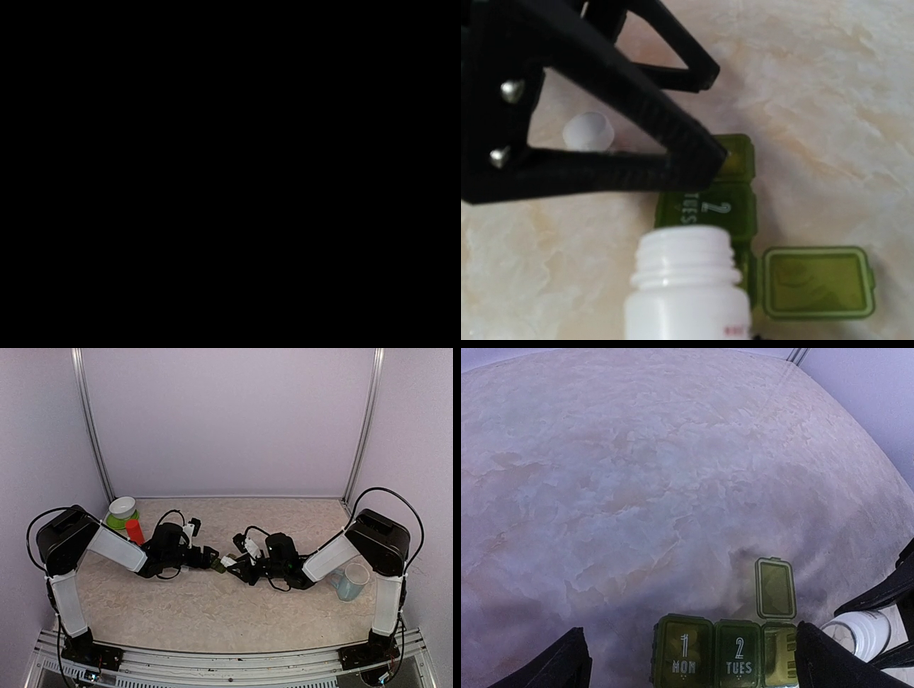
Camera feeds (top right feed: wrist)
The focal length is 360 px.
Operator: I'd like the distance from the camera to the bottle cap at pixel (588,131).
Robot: It's roughly 21.3 centimetres from the lens.
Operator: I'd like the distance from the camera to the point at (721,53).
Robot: It's roughly 26.4 centimetres from the lens.
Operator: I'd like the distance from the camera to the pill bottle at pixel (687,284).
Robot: It's roughly 8.3 centimetres from the lens.
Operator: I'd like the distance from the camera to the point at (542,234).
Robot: It's roughly 18.4 centimetres from the lens.
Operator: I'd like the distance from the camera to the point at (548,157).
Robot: It's roughly 10.7 centimetres from the lens.
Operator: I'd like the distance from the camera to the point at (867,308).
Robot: It's roughly 11.4 centimetres from the lens.
